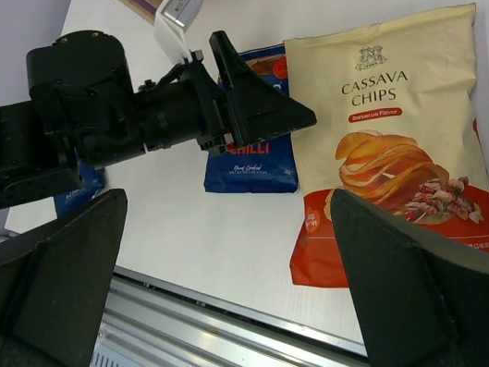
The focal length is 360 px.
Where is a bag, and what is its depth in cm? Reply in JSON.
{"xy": [386, 87], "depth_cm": 35.5}
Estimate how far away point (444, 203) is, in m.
0.295
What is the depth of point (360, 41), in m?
0.387
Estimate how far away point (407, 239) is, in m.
0.089
